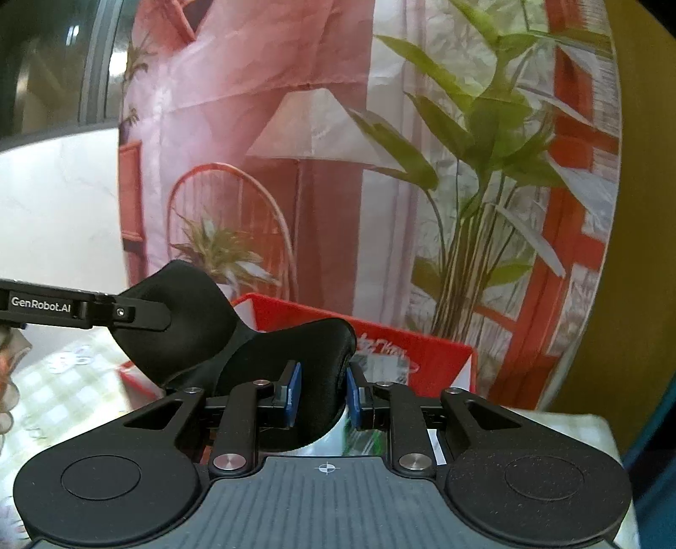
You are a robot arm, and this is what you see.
Q: So how far away from us is the spot at pixel column 246, row 431 in this picture in cm? Reply in plain English.
A: Somewhere near 6.7 cm.
Q: Depth reading at the spot at pixel column 513, row 294 in cm? Reply in plain English.
A: Around 42.3 cm.
Q: At what distance from the camera does the spot at pixel column 299, row 28 appear in cm? Reply in plain English.
A: Close to 40.7 cm.
Q: The spot at pixel column 369, row 74 vs the spot at pixel column 487, row 57, which is nearer the lens? Reply in plain English.
A: The spot at pixel column 487, row 57 sits closer.
Q: Taking depth into account, what's the distance between the spot at pixel column 487, row 57 and the spot at pixel column 513, row 294 in cm? Reply in plain English.
A: Roughly 35.9 cm in a straight line.
Q: Please report the distance between the lens and the spot at pixel column 453, row 47. (Unit: cm) Reply in plain English.
A: Close to 32.3 cm.
Q: how far is it the spot at pixel column 246, row 431 to the spot at pixel column 299, row 28
(Unit: cm) Reply in plain English.
A: ~60.6 cm
Q: what depth is the spot at pixel column 458, row 102 at
(Unit: cm) Reply in plain English.
A: About 35.9 cm.
